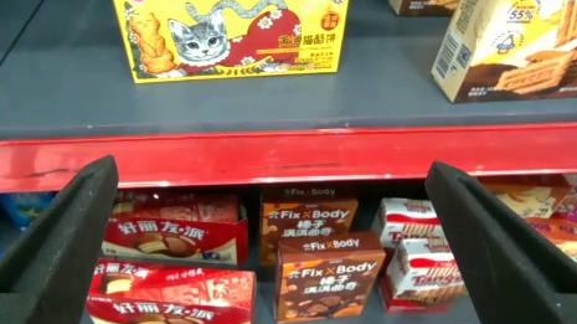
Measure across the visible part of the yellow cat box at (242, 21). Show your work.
Real size ≈ 18.4 cm
Edge pixels: (119, 21), (345, 21)
Apparent size = 345 - 119 = 226 px
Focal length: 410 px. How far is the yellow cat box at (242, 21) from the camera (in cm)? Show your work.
Depth = focal length · real size / apparent size = 410 · 18.4 / 226 = 33.4 cm
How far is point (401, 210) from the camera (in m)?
0.667
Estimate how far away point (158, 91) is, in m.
0.346
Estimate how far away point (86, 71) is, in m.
0.365
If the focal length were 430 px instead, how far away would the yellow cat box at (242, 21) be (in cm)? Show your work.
Depth = focal length · real size / apparent size = 430 · 18.4 / 226 = 35.0 cm
